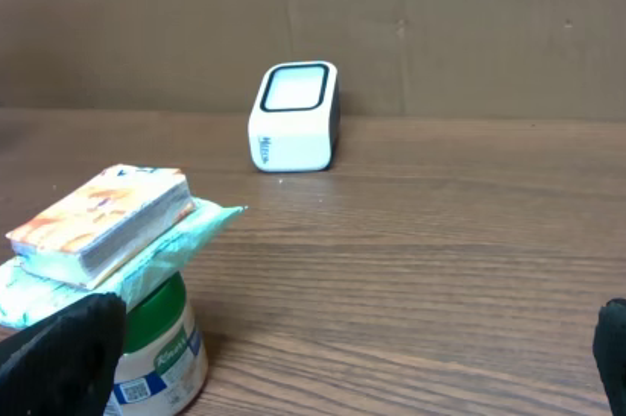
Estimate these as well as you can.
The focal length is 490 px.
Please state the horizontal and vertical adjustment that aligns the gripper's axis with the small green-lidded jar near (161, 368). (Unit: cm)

Left by 10.9 centimetres; down by 15.1 centimetres

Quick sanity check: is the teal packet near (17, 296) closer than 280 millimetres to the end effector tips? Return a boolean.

True

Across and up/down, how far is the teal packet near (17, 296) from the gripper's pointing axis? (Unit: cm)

Left by 16.4 centimetres; down by 9.3 centimetres

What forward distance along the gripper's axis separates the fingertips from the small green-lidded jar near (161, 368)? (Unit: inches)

4.6 inches

